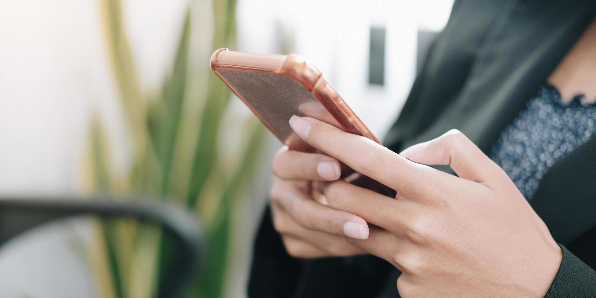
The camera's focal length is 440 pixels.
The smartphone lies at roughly 25 cm from the camera.
